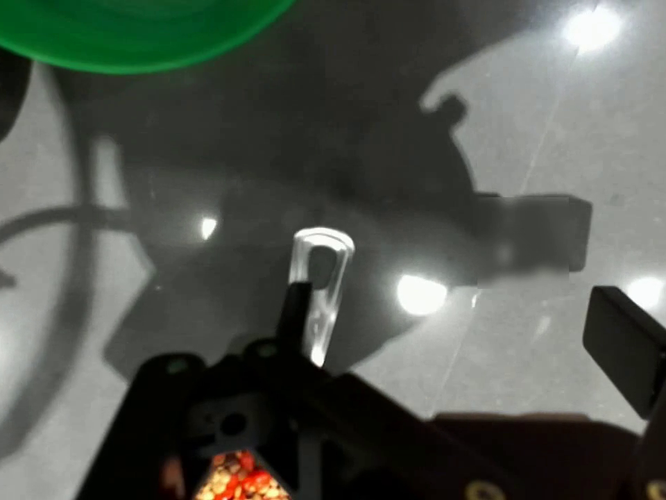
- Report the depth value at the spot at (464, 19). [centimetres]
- Roughly 17.9 centimetres.
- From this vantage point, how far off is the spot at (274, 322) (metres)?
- Roughly 0.203 metres.
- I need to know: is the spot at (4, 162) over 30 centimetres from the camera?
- No.
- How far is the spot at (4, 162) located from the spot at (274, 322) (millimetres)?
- Roughly 108 millimetres.
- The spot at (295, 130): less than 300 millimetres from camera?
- Yes.
